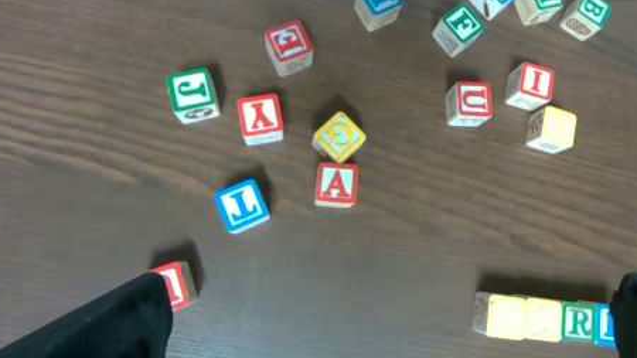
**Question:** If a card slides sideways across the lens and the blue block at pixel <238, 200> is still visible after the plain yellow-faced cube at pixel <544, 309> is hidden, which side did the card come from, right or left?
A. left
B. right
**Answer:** B

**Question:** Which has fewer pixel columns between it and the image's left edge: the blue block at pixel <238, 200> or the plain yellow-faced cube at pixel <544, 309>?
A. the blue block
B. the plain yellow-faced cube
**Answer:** A

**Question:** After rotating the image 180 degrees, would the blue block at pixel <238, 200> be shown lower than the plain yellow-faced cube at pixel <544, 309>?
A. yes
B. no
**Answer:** A

